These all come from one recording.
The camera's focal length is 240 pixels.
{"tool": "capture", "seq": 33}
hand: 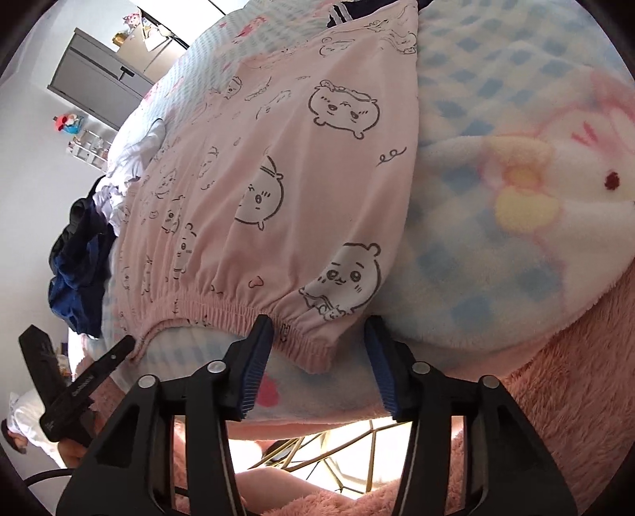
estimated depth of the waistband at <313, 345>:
0.111 metres
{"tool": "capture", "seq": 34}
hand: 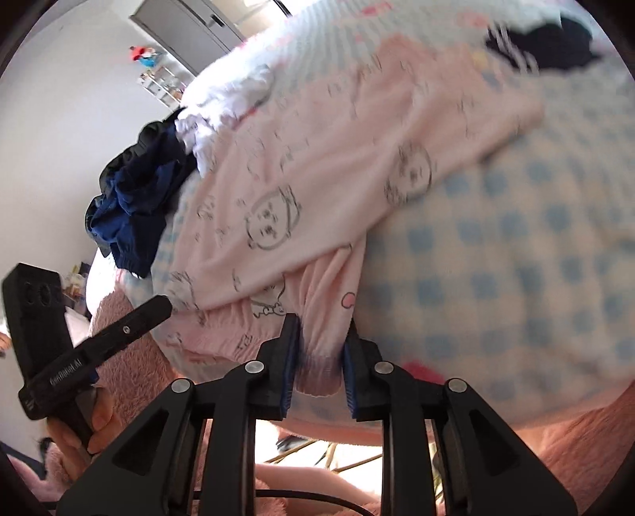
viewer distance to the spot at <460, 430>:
0.049 metres
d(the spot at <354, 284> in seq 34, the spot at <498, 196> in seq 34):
0.096 metres
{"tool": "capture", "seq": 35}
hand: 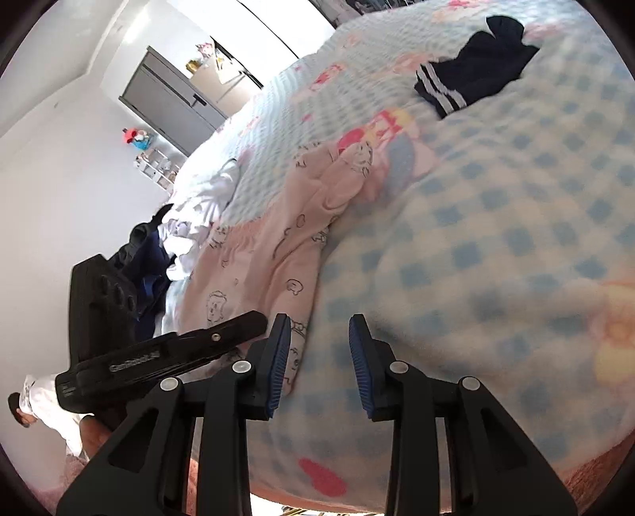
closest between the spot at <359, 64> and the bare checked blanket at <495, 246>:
the bare checked blanket at <495, 246>
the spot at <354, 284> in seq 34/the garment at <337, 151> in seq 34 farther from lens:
the garment at <337, 151> in seq 34
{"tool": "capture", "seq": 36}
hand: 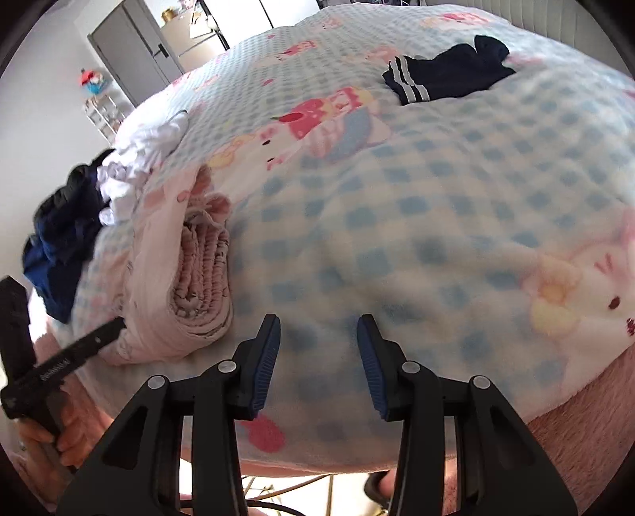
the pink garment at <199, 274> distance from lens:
0.132 metres
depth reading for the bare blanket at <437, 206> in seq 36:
0.116 metres
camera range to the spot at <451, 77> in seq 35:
0.191 metres
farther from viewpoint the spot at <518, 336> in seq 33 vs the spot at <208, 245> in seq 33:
the spot at <208, 245> in seq 33
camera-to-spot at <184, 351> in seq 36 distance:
0.121 metres
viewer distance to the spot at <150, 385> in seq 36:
0.061 metres
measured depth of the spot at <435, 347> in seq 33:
0.090 metres
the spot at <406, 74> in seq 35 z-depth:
0.264 metres
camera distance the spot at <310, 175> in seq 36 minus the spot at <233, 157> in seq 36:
-0.081 metres
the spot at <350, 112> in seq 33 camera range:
0.126 metres
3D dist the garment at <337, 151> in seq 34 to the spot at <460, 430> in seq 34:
0.184 metres
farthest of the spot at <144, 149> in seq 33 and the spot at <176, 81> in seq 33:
the spot at <176, 81> in seq 33
